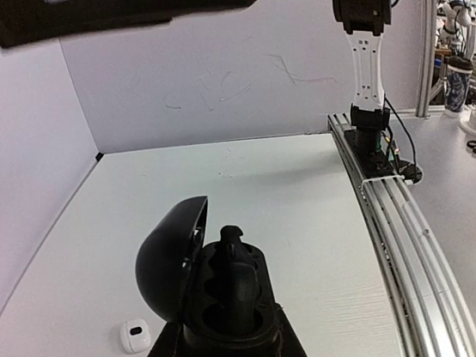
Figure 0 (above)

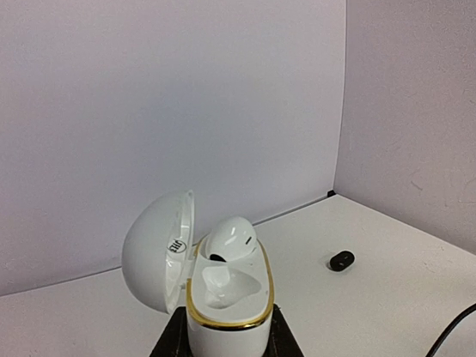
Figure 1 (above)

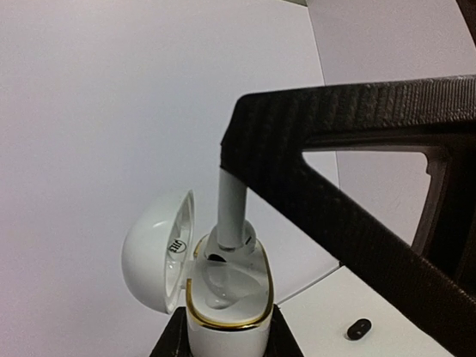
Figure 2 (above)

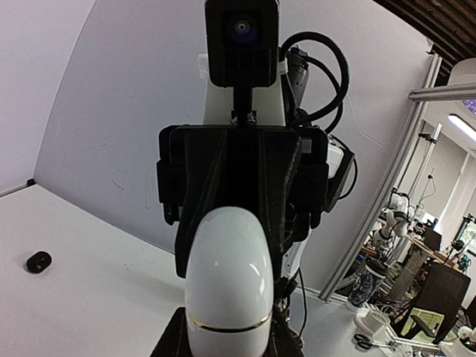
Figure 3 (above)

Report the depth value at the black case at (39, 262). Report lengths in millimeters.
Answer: roughly 477 mm
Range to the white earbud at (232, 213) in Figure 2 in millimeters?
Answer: roughly 64 mm
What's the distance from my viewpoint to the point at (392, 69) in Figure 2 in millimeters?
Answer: roughly 732 mm
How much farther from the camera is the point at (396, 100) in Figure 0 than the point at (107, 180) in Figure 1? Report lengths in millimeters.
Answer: 248 mm
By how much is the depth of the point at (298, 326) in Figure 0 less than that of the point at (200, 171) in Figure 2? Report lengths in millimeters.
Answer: 278 mm
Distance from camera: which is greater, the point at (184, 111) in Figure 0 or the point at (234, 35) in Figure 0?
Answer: the point at (184, 111) in Figure 0
